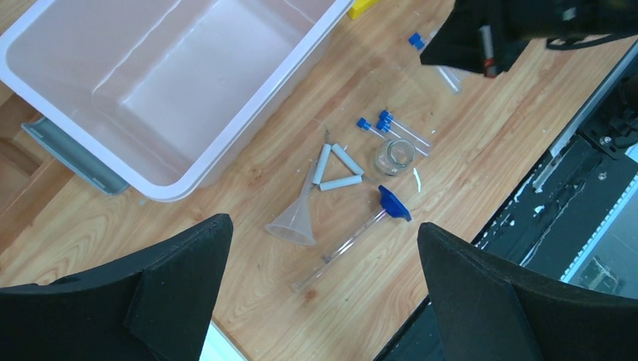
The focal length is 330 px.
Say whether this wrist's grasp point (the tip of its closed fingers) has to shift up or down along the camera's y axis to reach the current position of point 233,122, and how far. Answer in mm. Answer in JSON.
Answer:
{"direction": "up", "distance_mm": 73}

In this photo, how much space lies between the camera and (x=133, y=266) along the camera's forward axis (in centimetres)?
8.4

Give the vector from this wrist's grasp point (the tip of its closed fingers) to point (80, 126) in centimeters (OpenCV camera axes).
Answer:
(-20.9, -6.8, 12.6)

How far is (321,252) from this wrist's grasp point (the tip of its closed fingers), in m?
0.28

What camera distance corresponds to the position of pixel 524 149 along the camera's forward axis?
0.46 metres

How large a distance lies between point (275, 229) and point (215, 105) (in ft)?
0.60

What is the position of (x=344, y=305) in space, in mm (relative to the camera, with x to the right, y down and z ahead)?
(25, 157, 418)

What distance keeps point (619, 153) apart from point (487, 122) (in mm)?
195

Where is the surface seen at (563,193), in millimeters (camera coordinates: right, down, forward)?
(336, 14, 453)

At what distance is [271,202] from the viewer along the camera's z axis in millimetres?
426

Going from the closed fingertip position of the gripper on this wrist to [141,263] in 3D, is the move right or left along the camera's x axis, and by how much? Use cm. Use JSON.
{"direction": "left", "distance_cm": 4.9}

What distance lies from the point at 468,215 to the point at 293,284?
0.25m

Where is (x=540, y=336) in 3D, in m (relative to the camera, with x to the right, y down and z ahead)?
(0.043, 0.030, 0.064)

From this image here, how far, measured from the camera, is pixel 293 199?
42.8 cm

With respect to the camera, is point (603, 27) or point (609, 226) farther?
point (609, 226)

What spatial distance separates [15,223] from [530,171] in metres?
0.67

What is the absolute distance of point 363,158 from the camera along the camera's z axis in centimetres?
44.0

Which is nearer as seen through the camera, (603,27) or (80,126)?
(603,27)

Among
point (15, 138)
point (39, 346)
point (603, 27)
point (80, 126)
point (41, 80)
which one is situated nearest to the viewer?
point (39, 346)

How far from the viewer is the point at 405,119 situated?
45.0 centimetres

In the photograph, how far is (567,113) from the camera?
467 mm

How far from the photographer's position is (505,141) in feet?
1.50

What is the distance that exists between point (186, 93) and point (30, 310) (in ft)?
1.41

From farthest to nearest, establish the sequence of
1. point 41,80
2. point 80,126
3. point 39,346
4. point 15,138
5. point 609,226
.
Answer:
point 609,226 → point 15,138 → point 41,80 → point 80,126 → point 39,346

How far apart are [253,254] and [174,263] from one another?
0.33 metres

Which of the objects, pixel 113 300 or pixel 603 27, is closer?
pixel 113 300

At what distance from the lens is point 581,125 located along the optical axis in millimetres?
463
